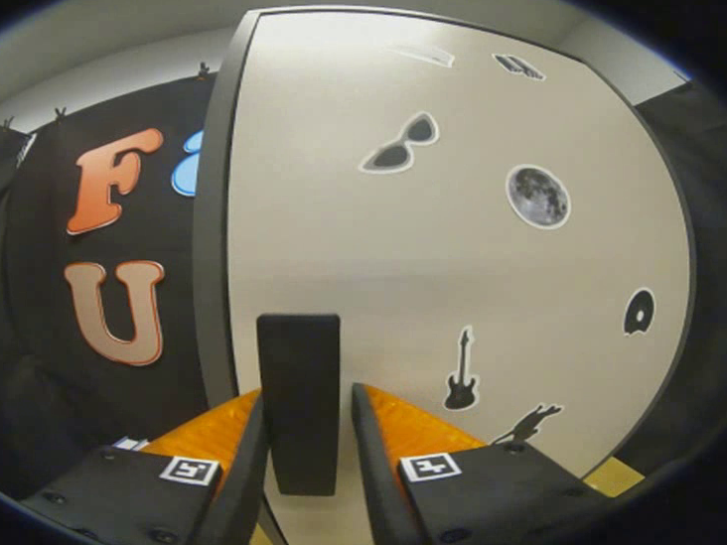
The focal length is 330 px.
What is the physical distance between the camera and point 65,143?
0.60 m

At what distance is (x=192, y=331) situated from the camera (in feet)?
1.97

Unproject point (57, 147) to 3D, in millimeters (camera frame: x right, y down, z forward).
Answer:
(-921, -471, 591)

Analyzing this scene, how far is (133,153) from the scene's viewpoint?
608mm

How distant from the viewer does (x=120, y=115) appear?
625 millimetres

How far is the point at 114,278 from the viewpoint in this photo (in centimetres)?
58.7

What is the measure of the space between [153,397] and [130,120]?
84.3 cm

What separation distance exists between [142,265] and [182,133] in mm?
377

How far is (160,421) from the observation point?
598 mm

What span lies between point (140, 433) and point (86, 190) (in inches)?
29.63

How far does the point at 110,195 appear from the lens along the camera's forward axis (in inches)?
23.37

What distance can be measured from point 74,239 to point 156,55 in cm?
92.9

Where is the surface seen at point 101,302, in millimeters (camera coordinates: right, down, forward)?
(-611, 79, 584)

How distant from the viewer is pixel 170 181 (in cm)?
60.9

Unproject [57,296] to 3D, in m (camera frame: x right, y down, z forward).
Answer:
(-0.793, 0.068, 0.569)

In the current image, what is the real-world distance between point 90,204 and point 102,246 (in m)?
0.14

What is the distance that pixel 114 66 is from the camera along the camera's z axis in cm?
77.7

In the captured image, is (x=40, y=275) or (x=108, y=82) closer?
(x=40, y=275)

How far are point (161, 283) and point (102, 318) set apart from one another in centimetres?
21.1
